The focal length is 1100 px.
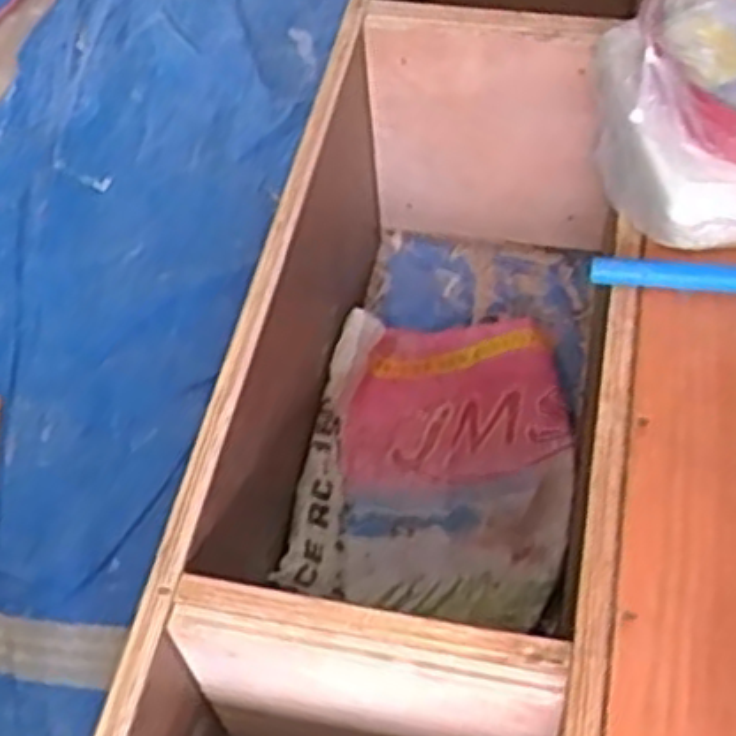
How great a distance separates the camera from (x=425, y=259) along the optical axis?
122.0cm

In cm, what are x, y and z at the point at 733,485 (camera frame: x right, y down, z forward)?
(23.9, 7.7, 72.1)

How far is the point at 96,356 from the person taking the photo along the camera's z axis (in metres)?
1.20

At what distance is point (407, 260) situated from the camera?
4.021ft

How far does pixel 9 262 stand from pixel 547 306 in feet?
2.08

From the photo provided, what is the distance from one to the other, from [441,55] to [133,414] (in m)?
0.48

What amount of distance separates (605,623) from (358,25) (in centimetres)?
61.3

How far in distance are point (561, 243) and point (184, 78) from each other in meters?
0.57

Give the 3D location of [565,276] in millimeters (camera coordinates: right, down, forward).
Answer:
(219, -101, 1215)

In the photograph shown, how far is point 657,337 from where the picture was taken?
2.582ft

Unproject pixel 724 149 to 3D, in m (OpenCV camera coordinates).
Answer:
(0.254, -0.155, 0.771)

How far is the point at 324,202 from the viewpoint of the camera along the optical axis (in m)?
1.22

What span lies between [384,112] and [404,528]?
406 mm

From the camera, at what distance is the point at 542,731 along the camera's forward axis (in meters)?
0.72

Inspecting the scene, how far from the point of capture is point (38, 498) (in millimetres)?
1112

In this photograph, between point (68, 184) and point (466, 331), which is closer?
point (466, 331)

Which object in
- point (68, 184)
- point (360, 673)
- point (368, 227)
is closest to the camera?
point (360, 673)

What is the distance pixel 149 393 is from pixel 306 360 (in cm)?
24.4

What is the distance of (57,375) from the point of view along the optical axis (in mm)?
1192

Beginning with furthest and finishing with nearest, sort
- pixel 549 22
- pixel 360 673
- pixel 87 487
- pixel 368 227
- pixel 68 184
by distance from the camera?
pixel 68 184 > pixel 368 227 > pixel 87 487 > pixel 549 22 > pixel 360 673

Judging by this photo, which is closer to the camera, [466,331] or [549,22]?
[549,22]

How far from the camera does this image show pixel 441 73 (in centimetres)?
99.6

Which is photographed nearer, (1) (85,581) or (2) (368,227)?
(1) (85,581)
